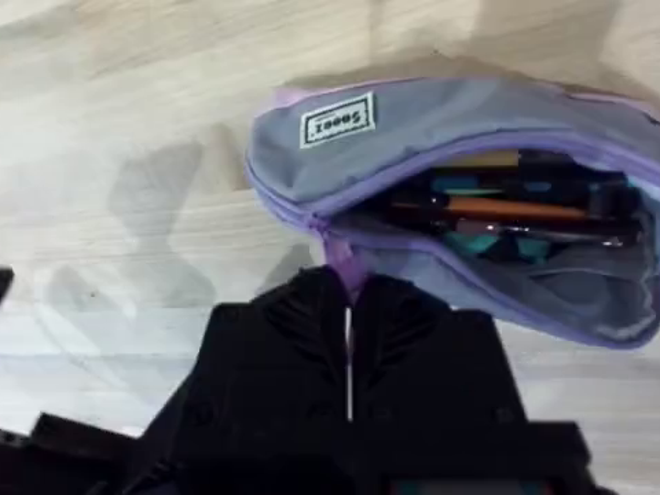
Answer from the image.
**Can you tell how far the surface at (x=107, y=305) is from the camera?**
452 millimeters.

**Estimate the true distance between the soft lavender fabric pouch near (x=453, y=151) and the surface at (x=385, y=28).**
111 millimeters.

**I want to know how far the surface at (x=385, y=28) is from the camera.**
267 millimeters.

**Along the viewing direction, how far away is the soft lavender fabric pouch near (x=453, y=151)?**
193 millimeters.

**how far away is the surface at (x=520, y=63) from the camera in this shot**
254 millimeters.

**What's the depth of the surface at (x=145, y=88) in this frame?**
334 millimeters.

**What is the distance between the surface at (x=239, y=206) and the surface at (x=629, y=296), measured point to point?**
243 millimeters.

